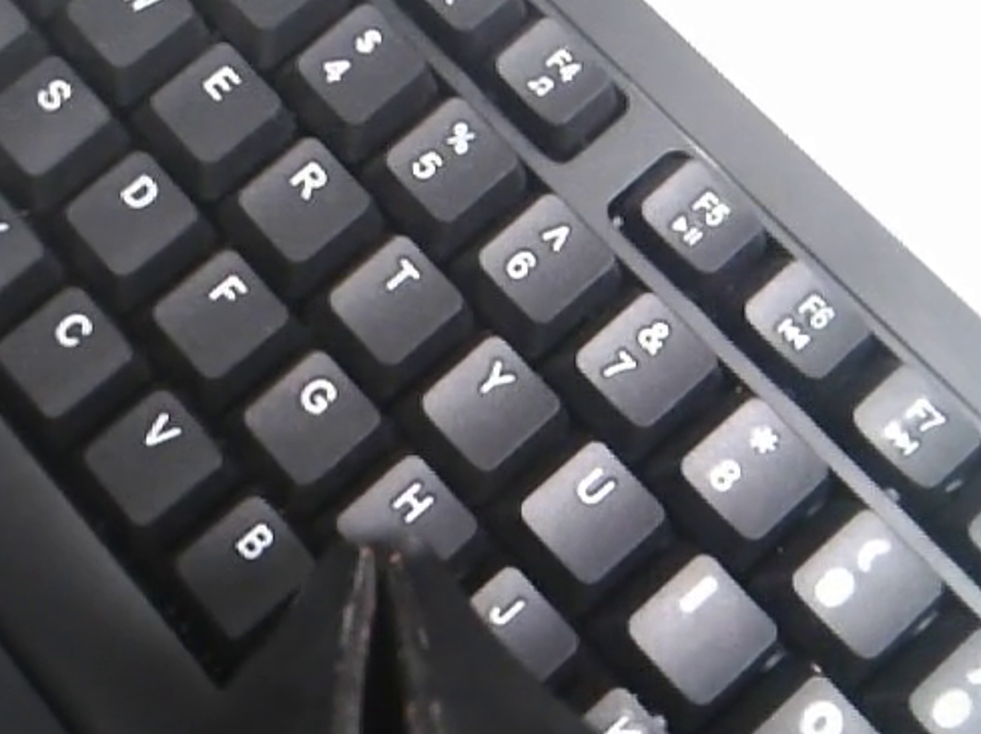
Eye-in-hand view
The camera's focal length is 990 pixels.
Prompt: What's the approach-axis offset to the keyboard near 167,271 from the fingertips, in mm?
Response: approx. 33mm

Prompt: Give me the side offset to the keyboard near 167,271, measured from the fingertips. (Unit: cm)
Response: left: 2.8cm

